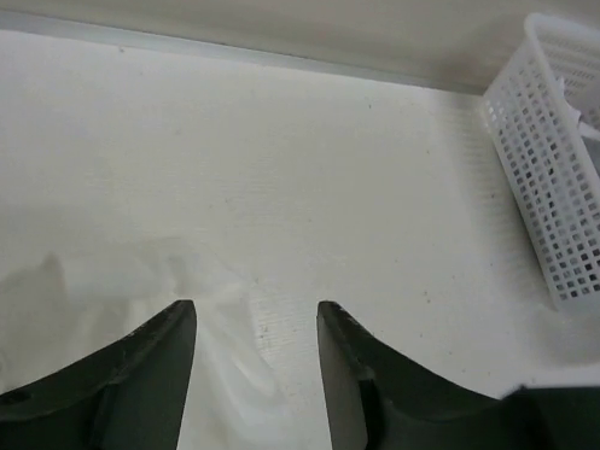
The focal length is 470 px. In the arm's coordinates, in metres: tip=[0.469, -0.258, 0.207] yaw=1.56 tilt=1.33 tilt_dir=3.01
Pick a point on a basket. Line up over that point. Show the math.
Basket: at (593, 276)
Where the gripper would land: (136, 392)
Gap right in the image ≈ 0.408 m
Gap up in the image ≈ 0.121 m
Image right, in the arm's axes = (cos(yaw), sin(yaw)) = (cos(1.56), sin(1.56)) = (0.011, 1.000)
Image up, in the arm's axes = (-sin(yaw), cos(yaw)) = (-1.000, 0.011)
Move = gap right · image right + gap up · image up = 0.408 · (0.011, 1.000) + 0.121 · (-1.000, 0.011) = (-0.117, 0.409) m
Target = tip + move = (0.469, -0.258) + (-0.117, 0.409) = (0.352, 0.151) m
Distance to move = √((-0.117)² + 0.409²) = 0.425 m
Already lined up (within 0.02 m)? 0.425 ≥ 0.02, so no
